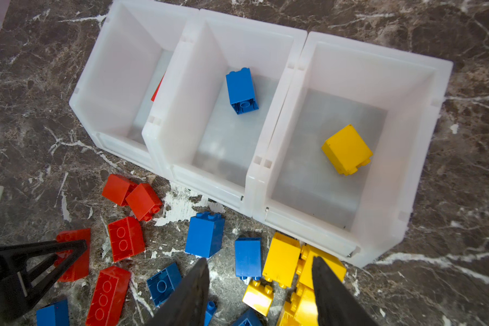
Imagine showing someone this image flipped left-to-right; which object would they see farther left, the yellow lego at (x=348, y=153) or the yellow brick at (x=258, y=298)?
the yellow lego
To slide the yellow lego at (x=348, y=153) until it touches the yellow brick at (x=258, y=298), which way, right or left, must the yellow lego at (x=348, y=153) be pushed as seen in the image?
left
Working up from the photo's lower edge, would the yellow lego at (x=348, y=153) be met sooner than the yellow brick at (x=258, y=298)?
no
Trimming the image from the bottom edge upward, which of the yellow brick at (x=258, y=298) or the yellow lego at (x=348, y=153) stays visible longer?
the yellow lego
